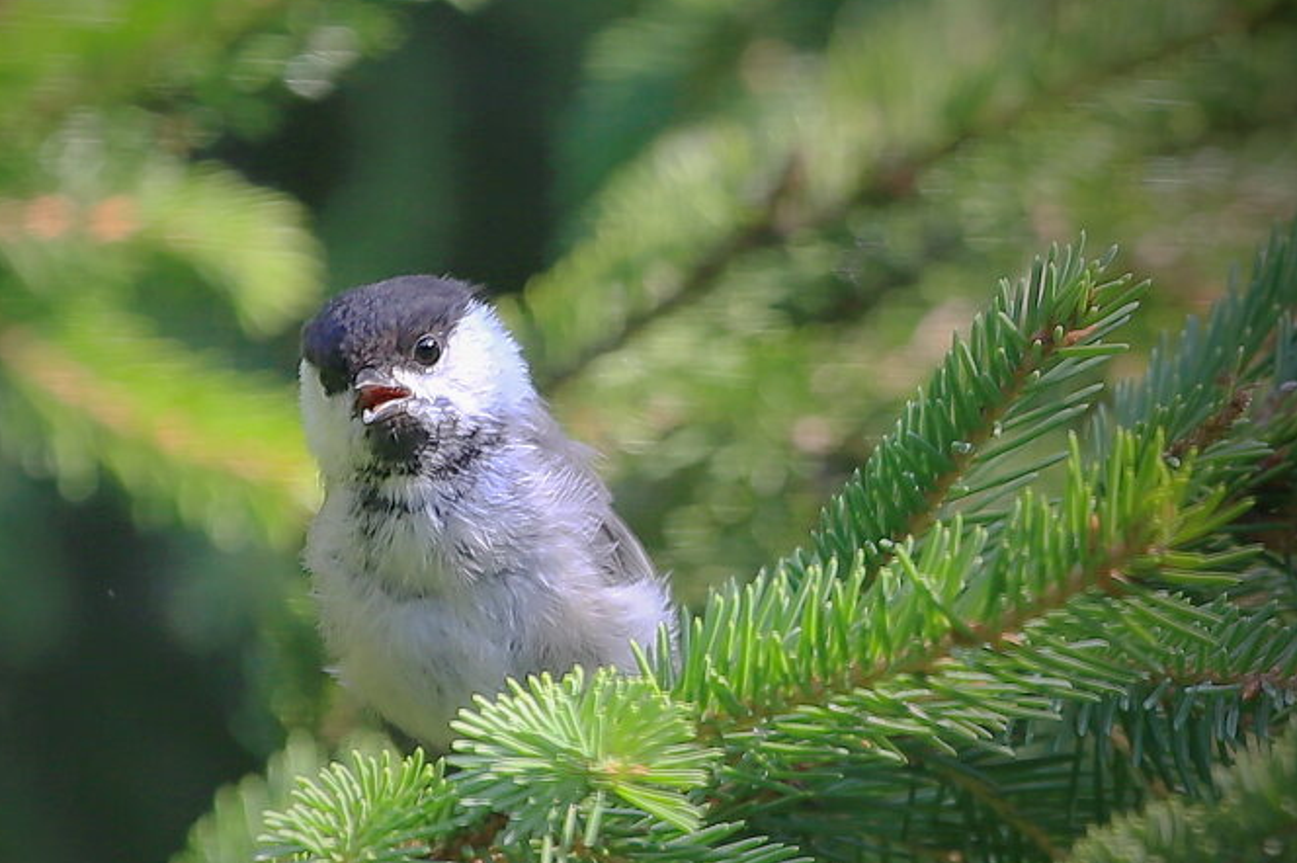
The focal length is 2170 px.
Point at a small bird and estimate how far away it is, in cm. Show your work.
Pixel: (456, 514)
Edge pixels: (366, 289), (522, 674)
Size in pixels = √((522 - 366)² + (674 - 289)²) = 415 px
Real size ≈ 4.4 cm
Depth = focal length × real size / size in pixels = 2170 × 4.4 / 415 = 23.0 cm
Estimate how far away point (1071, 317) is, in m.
0.156
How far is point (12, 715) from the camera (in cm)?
28.9
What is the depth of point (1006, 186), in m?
0.231
